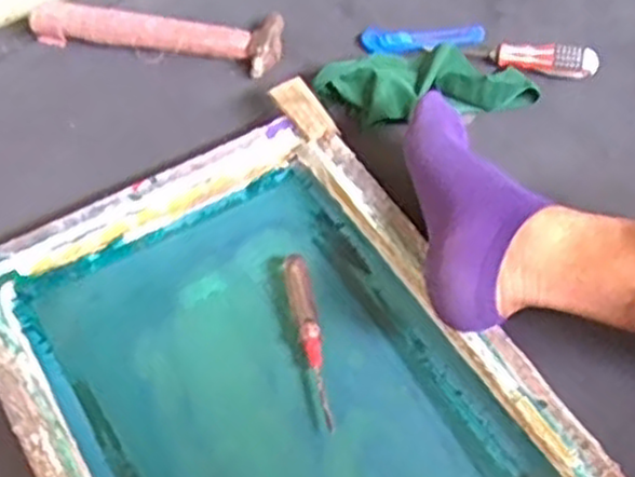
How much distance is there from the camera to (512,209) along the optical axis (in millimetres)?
615

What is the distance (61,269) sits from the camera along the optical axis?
73.0cm

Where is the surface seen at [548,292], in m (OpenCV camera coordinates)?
(0.175, 0.041, 0.600)

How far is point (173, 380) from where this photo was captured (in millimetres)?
671

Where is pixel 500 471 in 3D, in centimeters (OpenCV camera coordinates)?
(14.1, 18.0, 60.9)

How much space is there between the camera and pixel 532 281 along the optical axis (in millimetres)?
604

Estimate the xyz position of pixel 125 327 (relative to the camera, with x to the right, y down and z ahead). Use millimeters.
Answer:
(-163, 76, 699)

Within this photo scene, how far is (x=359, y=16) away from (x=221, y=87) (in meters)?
0.176

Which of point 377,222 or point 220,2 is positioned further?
point 220,2

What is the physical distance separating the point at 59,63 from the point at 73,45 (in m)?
0.023

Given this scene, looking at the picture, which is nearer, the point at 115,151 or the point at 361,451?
the point at 361,451

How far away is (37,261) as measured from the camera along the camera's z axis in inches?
27.74

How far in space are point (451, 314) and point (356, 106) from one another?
26.8cm

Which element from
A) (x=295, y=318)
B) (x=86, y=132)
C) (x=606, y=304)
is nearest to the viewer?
(x=606, y=304)

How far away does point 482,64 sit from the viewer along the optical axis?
848mm

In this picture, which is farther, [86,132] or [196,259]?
[86,132]

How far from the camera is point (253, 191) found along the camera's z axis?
77.5 cm

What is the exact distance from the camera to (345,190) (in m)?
0.732

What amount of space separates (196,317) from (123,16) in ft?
1.126

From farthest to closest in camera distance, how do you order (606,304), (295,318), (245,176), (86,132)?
1. (86,132)
2. (245,176)
3. (295,318)
4. (606,304)

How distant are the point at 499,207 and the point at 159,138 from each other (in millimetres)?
383

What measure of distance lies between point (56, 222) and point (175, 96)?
207mm

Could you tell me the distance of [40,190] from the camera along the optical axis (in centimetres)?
81.8
